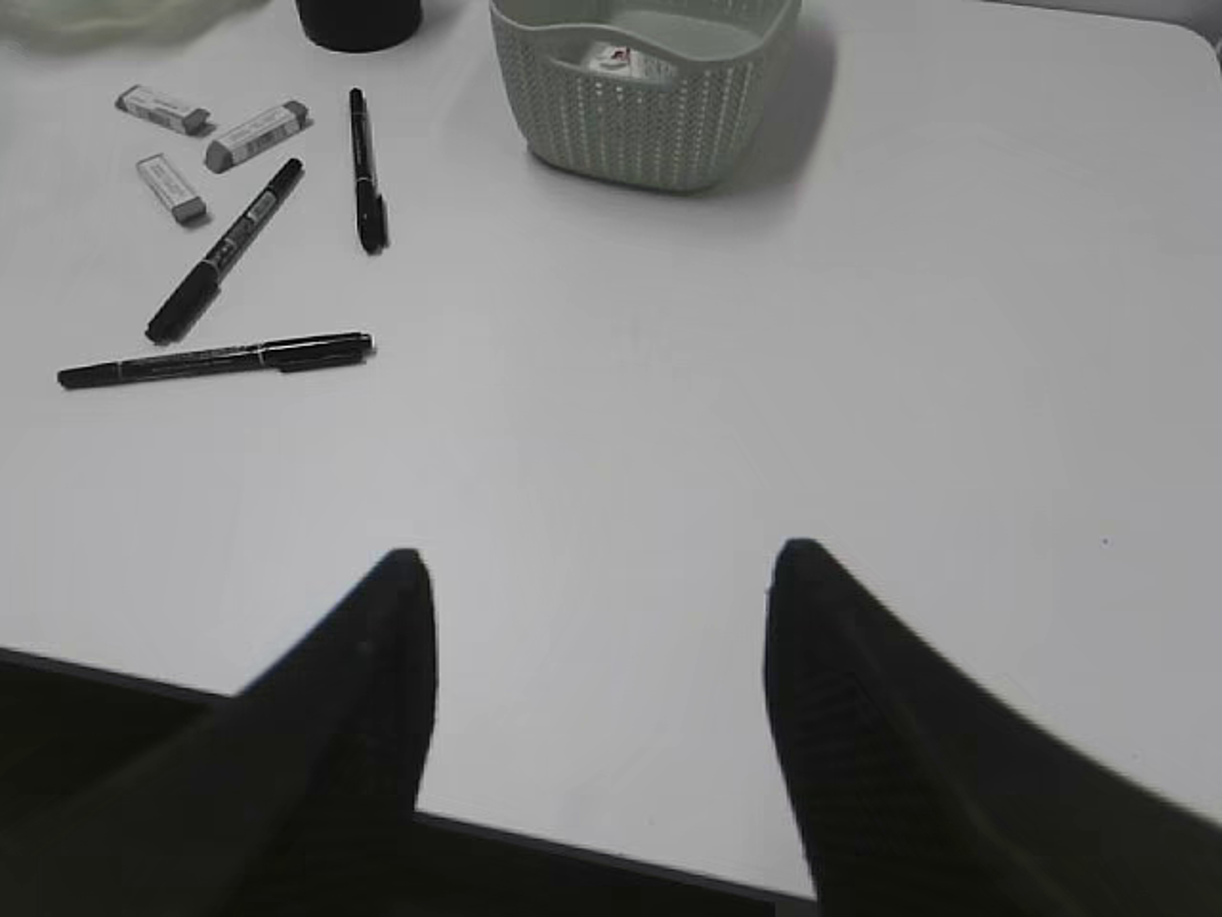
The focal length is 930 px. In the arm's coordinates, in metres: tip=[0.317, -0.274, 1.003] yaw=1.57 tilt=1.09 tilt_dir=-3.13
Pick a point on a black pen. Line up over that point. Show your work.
Black pen: at (188, 300)
Where the gripper would land: below the picture
Offset right in the picture ≈ -0.198 m
Offset up in the picture ≈ 0.273 m
Picture right, in the arm's axes = (cos(yaw), sin(yaw)) = (cos(1.57), sin(1.57)) = (0.001, 1.000)
Picture up, in the arm's axes = (-sin(yaw), cos(yaw)) = (-1.000, 0.001)
Move = offset right × picture right + offset up × picture up = -0.198 × (0.001, 1.000) + 0.273 × (-1.000, 0.001) = (-0.273, -0.198) m
New position = tip + move = (0.317, -0.274) + (-0.273, -0.198) = (0.044, -0.472) m
Length of the move = √((-0.273)² + (-0.198)²) = 0.337 m
Lined up before moving (within 0.02 m)? 0.337 ≥ 0.02, so no
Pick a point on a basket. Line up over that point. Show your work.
Basket: at (642, 94)
Where the gripper would land: below the picture
Offset right in the picture ≈ 0.021 m
Offset up in the picture ≈ 0.354 m
Picture right, in the arm's axes = (cos(yaw), sin(yaw)) = (cos(1.57), sin(1.57)) = (0.001, 1.000)
Picture up, in the arm's axes = (-sin(yaw), cos(yaw)) = (-1.000, 0.001)
Move = offset right × picture right + offset up × picture up = 0.021 × (0.001, 1.000) + 0.354 × (-1.000, 0.001) = (-0.354, 0.021) m
New position = tip + move = (0.317, -0.274) + (-0.354, 0.021) = (-0.037, -0.253) m
Length of the move = √((-0.354)² + 0.021²) = 0.355 m
Lined up before moving (within 0.02 m)? 0.355 ≥ 0.02, so no
